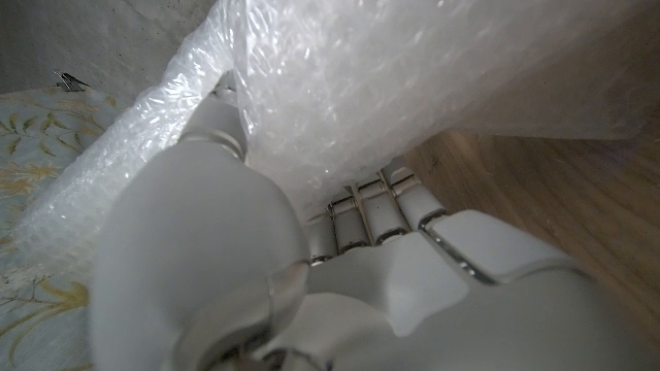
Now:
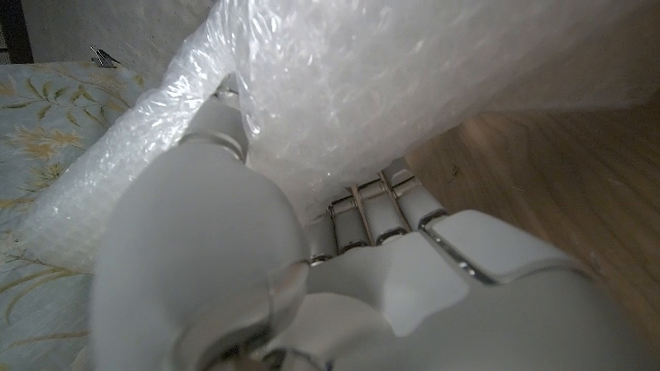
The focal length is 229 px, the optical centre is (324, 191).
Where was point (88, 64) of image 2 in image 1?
[53, 90]
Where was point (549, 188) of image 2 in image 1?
[515, 167]
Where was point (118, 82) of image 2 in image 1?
[88, 106]
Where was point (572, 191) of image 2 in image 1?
[533, 168]
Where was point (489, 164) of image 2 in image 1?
[464, 151]
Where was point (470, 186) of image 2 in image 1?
[450, 172]
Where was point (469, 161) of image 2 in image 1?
[447, 149]
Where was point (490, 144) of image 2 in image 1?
[463, 133]
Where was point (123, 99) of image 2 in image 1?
[97, 123]
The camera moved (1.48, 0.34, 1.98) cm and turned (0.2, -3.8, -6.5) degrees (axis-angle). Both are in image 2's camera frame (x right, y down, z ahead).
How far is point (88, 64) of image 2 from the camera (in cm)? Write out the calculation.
Same point in image 1: (53, 90)
Lens distortion: small, but non-square pixels can throw off triangulation
Estimated depth ≈ 69.9 cm
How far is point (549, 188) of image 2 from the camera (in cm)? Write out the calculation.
Same point in image 1: (515, 167)
Lens distortion: small
Without the rotation = (515, 167) rotated by (-0.2, 3.8, 6.5) degrees = (544, 190)
Parallax in x = 544 - 549 = -5 px, too small to triangulate
Estimated depth ≈ 17.9 cm
